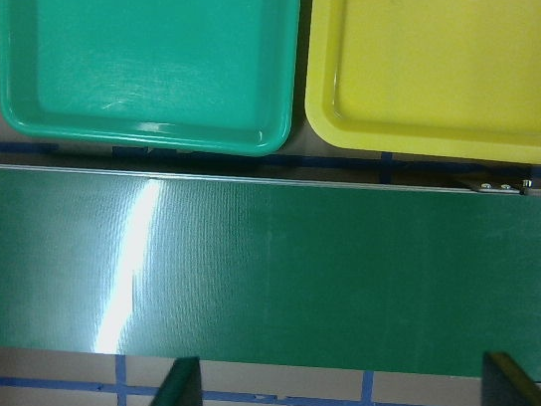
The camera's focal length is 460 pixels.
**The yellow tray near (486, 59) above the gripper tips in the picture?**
yes

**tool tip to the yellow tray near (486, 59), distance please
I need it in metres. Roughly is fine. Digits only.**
0.32

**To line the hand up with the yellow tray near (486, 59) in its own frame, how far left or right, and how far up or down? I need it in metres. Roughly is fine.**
0.14 to the right, 0.15 up

